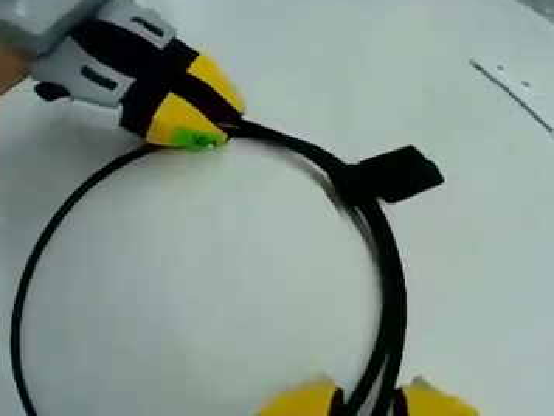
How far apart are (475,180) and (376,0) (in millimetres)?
356

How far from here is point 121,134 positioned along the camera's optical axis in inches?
8.60

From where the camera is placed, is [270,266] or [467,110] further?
[467,110]

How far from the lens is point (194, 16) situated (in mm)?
355

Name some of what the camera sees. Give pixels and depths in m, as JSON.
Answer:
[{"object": "worktop", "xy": [515, 235], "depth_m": 0.153}]

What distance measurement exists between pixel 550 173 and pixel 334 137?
0.170 m

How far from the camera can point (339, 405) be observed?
0.088m

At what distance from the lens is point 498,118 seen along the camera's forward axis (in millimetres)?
221

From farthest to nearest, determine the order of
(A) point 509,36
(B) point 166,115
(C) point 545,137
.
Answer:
(A) point 509,36 → (C) point 545,137 → (B) point 166,115

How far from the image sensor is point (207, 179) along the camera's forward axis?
0.613 feet

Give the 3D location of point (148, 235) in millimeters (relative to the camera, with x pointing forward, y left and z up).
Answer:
(166, 70, -13)

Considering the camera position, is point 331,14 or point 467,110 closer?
point 467,110

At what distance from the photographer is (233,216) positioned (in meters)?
0.170

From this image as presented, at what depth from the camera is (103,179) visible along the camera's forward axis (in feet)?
0.635

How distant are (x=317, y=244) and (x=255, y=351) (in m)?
0.060

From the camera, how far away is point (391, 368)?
0.116 m

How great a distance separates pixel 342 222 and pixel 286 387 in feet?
0.281

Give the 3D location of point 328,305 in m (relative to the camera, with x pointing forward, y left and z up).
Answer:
(0.139, -0.022, -0.043)
